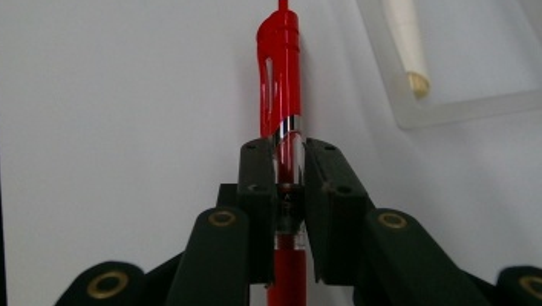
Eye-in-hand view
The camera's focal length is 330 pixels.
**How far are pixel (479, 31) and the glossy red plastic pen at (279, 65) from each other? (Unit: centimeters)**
10.1 centimeters.

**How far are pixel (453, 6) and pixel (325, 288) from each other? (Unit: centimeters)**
13.0 centimeters.

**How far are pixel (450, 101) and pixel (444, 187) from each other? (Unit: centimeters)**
3.5 centimeters.

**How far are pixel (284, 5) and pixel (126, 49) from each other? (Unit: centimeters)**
7.9 centimeters.

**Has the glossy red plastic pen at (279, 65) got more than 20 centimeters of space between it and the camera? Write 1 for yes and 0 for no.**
0

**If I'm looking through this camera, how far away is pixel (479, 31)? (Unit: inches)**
5.6 inches.

